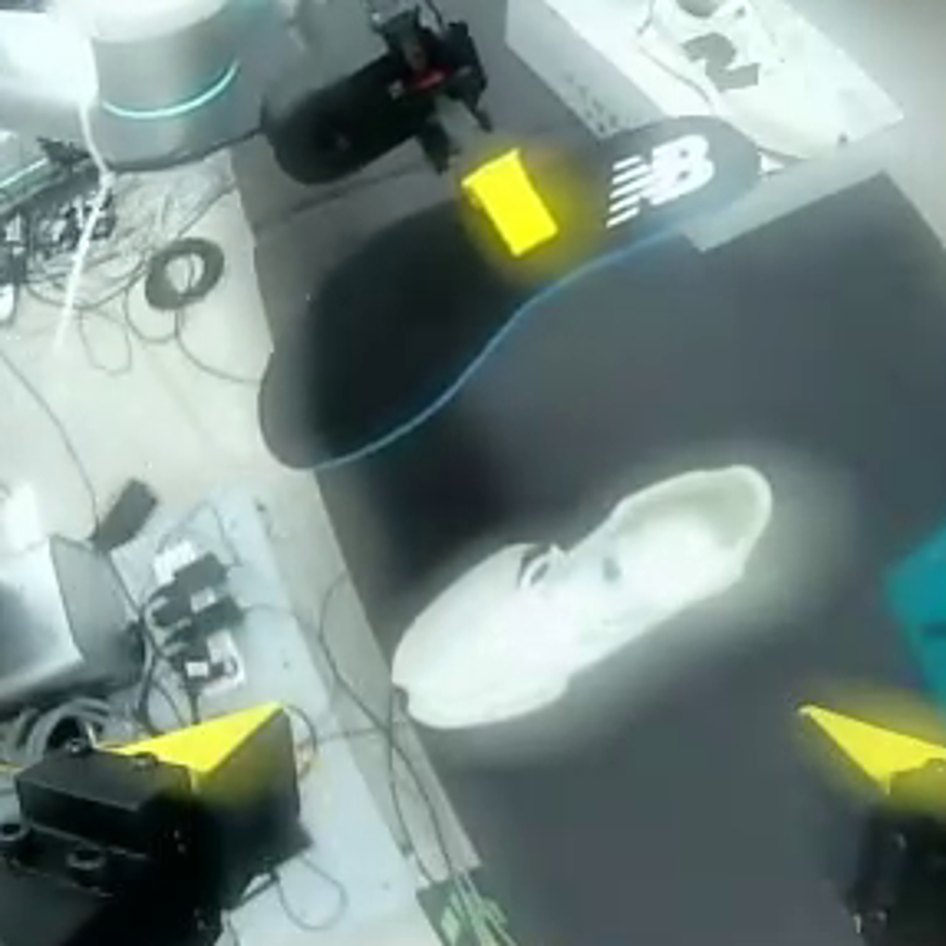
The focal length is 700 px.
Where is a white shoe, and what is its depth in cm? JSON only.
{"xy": [532, 614], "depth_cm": 43.1}
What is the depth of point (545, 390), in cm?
58.3
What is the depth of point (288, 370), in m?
0.307
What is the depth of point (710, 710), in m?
0.510
